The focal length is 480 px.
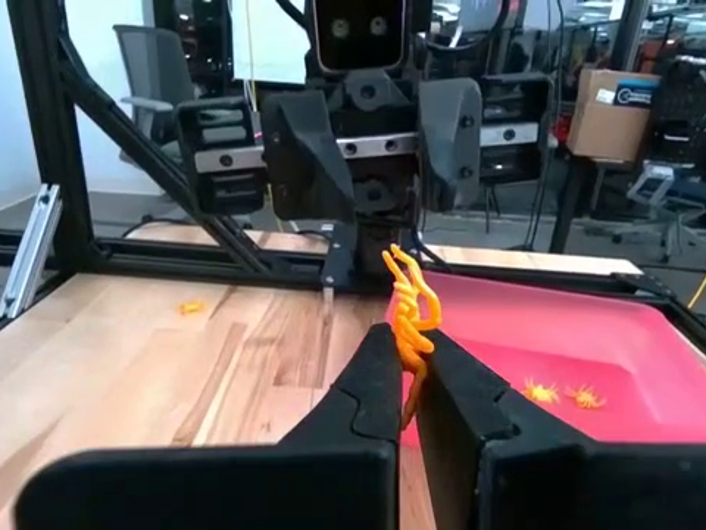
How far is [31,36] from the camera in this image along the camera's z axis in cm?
47.4

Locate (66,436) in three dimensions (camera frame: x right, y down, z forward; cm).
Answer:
(-20.7, 12.4, 35.1)

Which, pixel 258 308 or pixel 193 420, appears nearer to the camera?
pixel 193 420

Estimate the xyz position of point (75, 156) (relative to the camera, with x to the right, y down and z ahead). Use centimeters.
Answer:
(-30.7, -12.0, 53.6)

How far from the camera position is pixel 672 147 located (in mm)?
1875

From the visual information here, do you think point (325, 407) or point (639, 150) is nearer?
point (325, 407)

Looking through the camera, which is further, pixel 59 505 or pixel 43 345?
pixel 43 345

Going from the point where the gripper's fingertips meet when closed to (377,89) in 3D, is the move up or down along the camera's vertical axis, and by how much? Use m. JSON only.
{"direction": "up", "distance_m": 0.103}

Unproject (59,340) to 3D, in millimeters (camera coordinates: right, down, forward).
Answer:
(-275, 71, 455)

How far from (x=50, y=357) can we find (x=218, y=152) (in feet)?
1.040

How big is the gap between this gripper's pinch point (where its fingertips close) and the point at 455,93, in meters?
0.144

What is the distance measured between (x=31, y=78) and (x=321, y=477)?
0.593 metres

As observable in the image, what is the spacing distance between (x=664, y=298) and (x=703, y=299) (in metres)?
2.377

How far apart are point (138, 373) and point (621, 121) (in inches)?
84.11

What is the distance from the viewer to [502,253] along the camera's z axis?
2.382 feet

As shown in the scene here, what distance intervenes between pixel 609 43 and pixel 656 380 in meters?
3.368

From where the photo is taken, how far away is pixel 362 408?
6.7 cm

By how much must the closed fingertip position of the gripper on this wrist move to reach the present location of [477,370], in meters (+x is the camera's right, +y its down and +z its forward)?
(0.007, -0.001, -0.028)

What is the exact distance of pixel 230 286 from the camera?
0.579m

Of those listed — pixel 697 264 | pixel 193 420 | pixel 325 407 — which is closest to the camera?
pixel 325 407

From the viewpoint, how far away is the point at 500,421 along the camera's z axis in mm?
62

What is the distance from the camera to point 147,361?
0.435 meters

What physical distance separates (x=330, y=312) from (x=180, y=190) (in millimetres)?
221

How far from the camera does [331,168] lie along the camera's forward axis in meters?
0.180

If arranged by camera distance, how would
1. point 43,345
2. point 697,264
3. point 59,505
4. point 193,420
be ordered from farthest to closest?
point 697,264 > point 43,345 > point 193,420 > point 59,505

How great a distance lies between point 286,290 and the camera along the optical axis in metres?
0.576

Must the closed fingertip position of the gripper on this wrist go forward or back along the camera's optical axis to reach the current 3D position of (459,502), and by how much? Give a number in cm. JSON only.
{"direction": "back", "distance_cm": 4.0}
